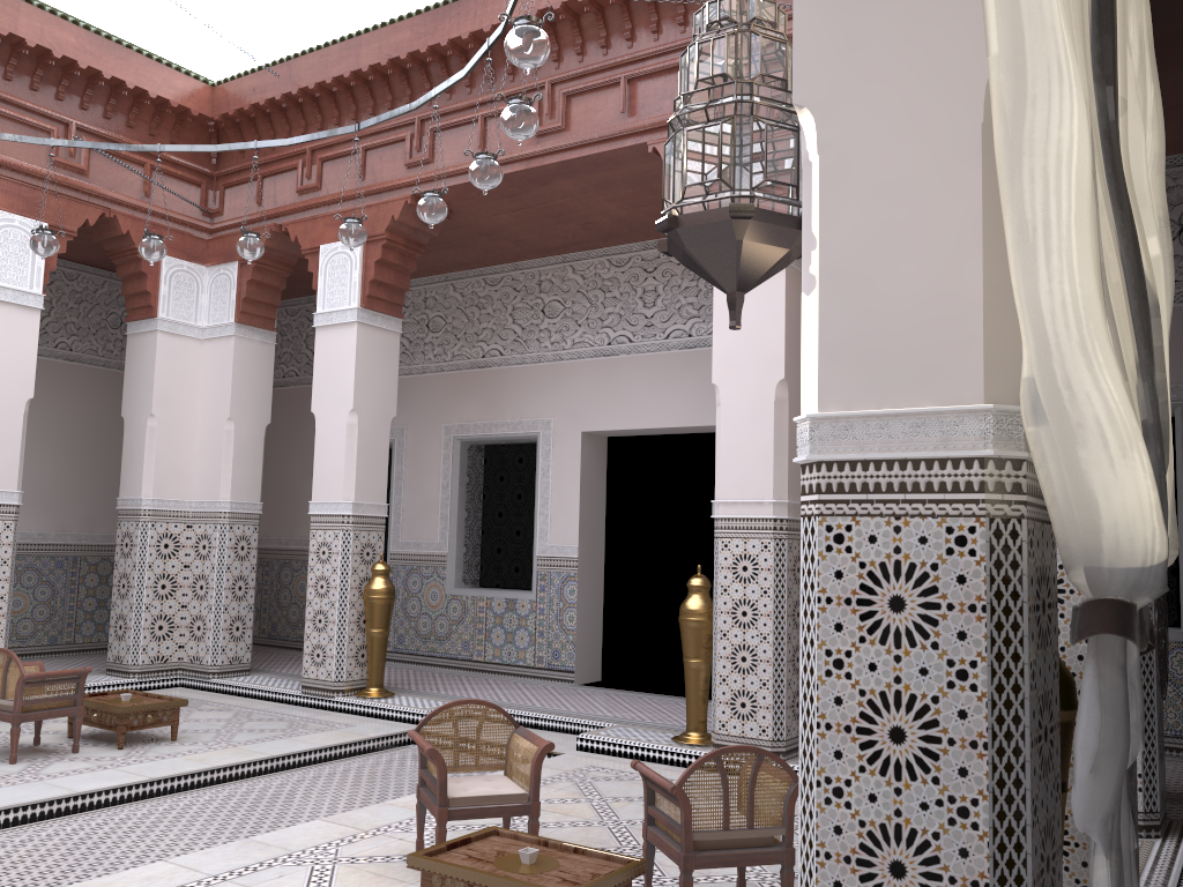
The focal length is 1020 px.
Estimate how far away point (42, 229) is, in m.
2.99
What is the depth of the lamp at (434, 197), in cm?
261.8
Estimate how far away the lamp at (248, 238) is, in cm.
300.7
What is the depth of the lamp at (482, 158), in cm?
235.5
